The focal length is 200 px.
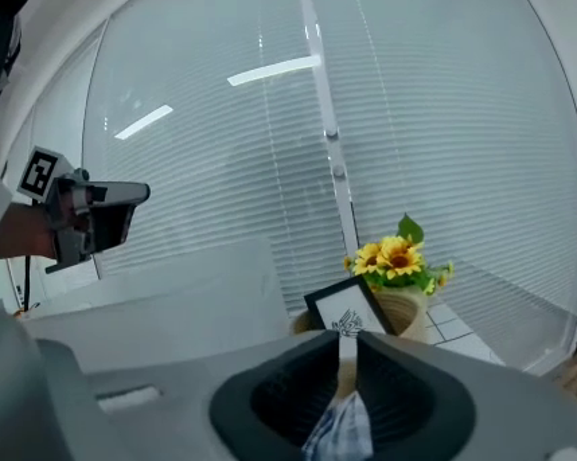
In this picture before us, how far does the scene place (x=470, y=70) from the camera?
38.3 cm

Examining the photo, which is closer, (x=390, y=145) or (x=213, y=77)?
(x=390, y=145)

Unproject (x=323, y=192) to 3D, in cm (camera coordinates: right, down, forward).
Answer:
(9.5, -10.6, 55.8)

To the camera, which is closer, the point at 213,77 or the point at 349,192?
the point at 349,192

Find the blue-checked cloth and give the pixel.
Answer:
[338,453]

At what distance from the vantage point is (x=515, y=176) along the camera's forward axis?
387mm

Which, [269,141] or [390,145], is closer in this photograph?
[390,145]

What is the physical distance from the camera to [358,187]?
0.52 metres

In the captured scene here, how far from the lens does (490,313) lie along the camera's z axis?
45.7 cm

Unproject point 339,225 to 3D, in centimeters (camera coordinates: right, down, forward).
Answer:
(14.2, -1.5, 55.7)

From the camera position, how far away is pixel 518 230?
0.40 m

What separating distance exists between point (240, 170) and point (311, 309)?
45.6 centimetres

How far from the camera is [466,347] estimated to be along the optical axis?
21.2 cm

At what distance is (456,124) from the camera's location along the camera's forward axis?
0.43 meters

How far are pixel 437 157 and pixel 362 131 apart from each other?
0.24 meters

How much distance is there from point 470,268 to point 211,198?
847 mm

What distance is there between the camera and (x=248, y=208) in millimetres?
617

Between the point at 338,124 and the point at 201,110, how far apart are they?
0.45 m
